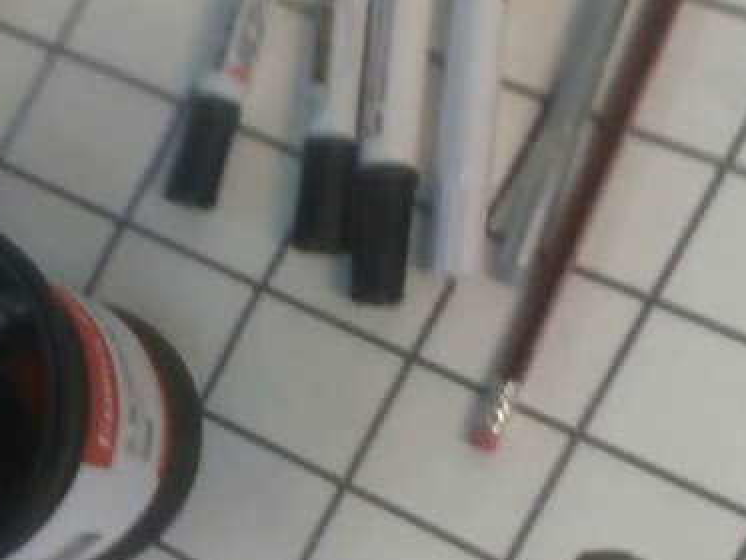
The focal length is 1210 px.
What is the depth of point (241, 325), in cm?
34.1
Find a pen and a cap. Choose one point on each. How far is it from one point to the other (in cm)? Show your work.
Pen: pixel (401, 17), depth ≈ 32.6 cm
Cap: pixel (213, 117), depth ≈ 33.8 cm
Offset in the image plane ≈ 5.6 cm
Depth offset = 33.8 − 32.6 = 1.2 cm
Total distance = √(offset in the image plane² + depth offset²) = √(5.6² + 1.2²) = 5.7 cm
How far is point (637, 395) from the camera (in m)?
0.309
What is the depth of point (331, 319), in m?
0.334
